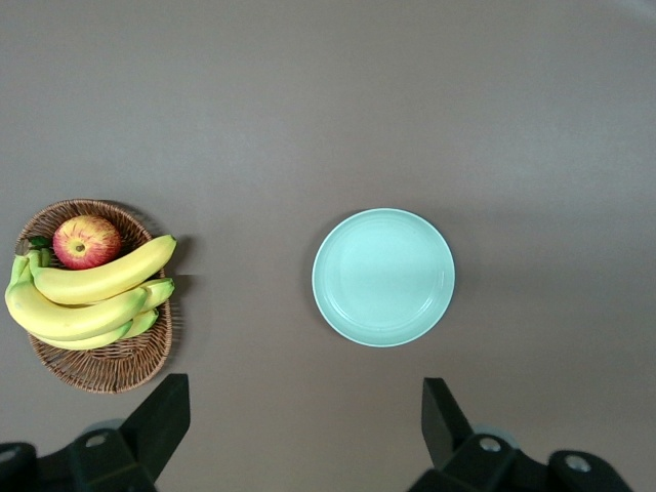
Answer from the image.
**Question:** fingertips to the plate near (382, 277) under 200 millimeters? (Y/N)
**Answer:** N.

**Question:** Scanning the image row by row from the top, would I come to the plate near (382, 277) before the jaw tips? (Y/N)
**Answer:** Y.

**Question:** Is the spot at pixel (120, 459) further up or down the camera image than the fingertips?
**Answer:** Down.

